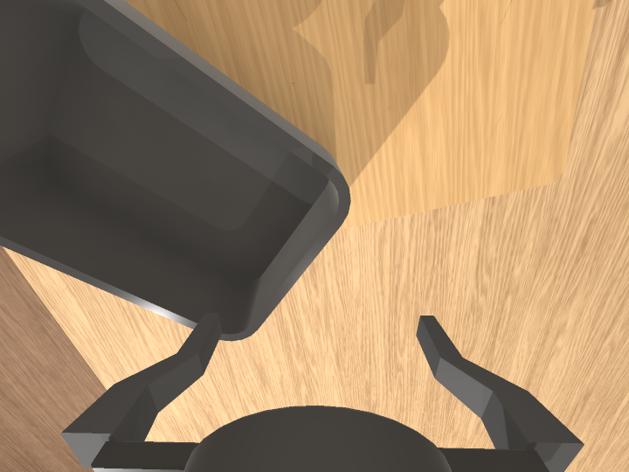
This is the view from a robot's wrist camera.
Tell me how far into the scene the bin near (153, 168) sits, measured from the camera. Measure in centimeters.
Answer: 19.6 centimetres
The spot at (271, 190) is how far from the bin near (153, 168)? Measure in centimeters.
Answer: 8.7 centimetres
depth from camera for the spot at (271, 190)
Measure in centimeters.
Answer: 20.5 centimetres
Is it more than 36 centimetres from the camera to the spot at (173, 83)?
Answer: nope
